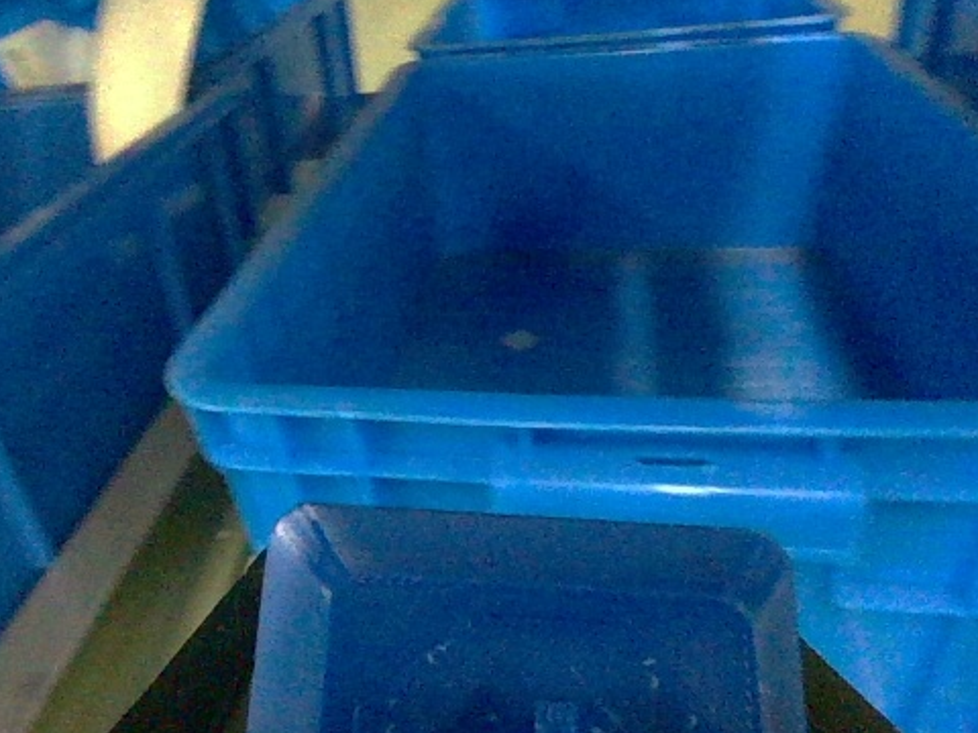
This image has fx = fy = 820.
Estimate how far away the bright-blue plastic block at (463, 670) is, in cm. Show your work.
Physical size: about 4.3 cm
Opposite edges: (255, 670), (799, 670)
Size in pixels = 799 - 255 = 544 px
Depth = focal length * physical size / size in pixels = 820 * 4.3 / 544 = 6.5 cm
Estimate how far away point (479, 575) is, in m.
0.063
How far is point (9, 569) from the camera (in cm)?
39.0
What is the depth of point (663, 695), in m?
0.061
